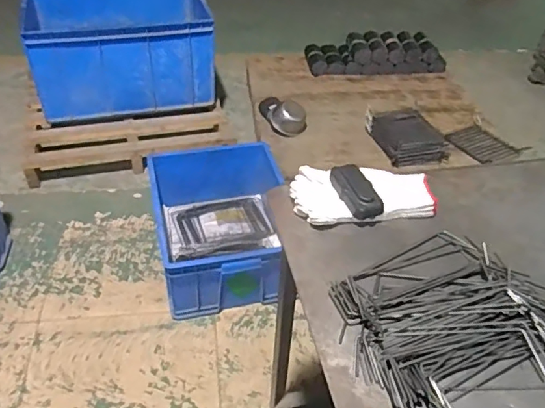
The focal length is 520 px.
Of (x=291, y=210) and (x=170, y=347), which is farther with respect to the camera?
(x=170, y=347)

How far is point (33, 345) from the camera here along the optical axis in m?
1.426

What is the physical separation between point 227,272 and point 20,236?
0.779m

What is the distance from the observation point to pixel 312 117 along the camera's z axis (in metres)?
2.145

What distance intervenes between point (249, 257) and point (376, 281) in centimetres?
77.9

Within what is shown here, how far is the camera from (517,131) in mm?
2179

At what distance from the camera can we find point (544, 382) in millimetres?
579

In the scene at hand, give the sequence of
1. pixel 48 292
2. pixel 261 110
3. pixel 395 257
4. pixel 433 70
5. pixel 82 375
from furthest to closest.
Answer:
pixel 433 70, pixel 261 110, pixel 48 292, pixel 82 375, pixel 395 257

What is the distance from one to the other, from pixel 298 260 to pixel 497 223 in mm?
329

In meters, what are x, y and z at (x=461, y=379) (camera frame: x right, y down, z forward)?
(0.211, 0.196, 0.581)

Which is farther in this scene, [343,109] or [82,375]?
[343,109]

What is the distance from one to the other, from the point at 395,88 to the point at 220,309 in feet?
4.447

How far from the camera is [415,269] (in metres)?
0.712

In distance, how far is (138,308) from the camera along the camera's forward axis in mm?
1533

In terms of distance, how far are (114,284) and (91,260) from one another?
0.132m

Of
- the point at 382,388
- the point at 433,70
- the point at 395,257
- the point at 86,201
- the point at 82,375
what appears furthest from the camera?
the point at 433,70

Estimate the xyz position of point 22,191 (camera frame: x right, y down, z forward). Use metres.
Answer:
(-0.920, -0.044, 1.914)

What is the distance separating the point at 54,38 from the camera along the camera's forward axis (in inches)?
71.91

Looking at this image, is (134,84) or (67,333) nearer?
(67,333)

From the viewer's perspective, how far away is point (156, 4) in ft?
7.400

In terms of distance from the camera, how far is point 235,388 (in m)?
1.340

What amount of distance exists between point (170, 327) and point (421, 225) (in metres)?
0.912

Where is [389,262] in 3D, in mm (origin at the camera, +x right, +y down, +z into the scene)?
(163, 82, 725)
